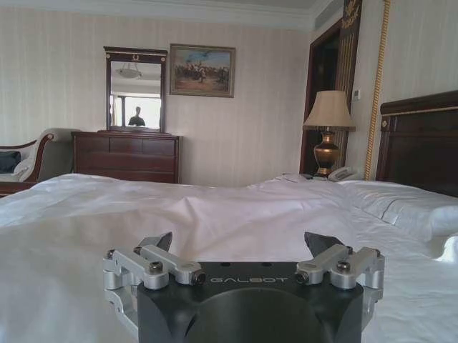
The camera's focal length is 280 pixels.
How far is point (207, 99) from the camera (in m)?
3.566
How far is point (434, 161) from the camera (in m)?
1.503
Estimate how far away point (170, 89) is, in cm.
350.6
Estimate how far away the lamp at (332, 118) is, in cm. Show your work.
Physical size ≈ 58.8 cm
Opposite edges: (315, 157), (344, 92)
Apparent size = √((344 - 315)² + (157 - 92)²) = 71 px
Depth = focal length × physical size / apparent size = 280 × 58.8 / 71 = 231.9 cm
